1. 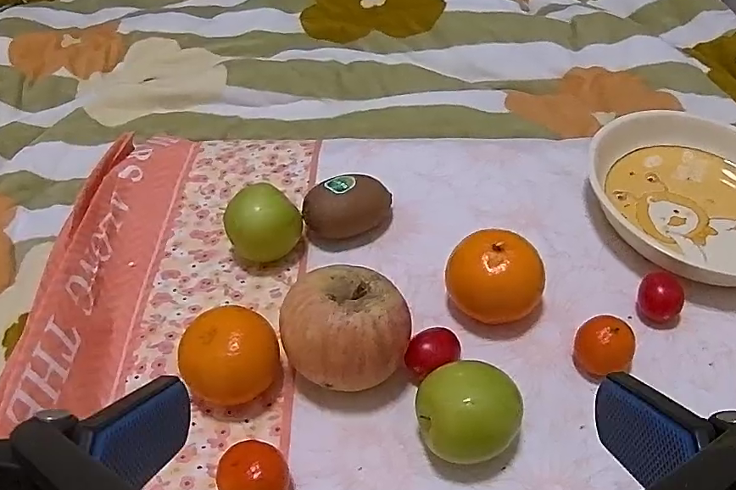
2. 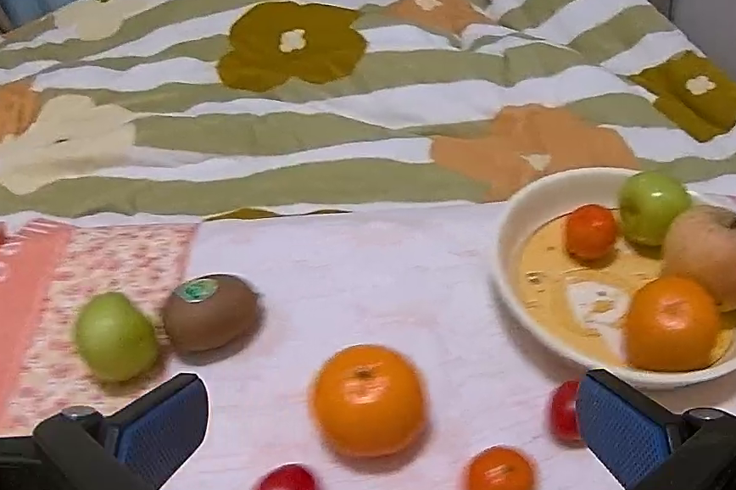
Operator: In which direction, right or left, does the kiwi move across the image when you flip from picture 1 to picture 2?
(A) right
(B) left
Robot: B
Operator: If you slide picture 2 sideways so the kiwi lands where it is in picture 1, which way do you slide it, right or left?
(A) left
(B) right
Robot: B
